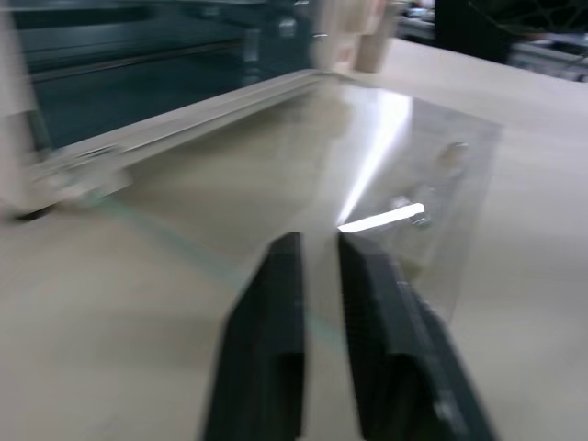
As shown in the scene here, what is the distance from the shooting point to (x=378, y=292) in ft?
0.224

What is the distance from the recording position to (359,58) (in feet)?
1.471

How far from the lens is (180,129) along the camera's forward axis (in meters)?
0.194

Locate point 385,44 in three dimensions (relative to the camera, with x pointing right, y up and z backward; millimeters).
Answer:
(103, 200, -404)

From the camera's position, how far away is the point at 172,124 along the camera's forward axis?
0.191 m

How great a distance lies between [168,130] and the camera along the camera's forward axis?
188 millimetres

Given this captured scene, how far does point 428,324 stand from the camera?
6.6cm

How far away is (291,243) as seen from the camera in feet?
0.280

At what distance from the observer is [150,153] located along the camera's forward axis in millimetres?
180

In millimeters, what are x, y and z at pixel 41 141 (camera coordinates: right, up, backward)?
(-103, 33, -146)

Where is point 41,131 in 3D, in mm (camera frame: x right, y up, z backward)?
(-102, 37, -145)

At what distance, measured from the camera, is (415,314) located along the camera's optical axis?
0.067 metres
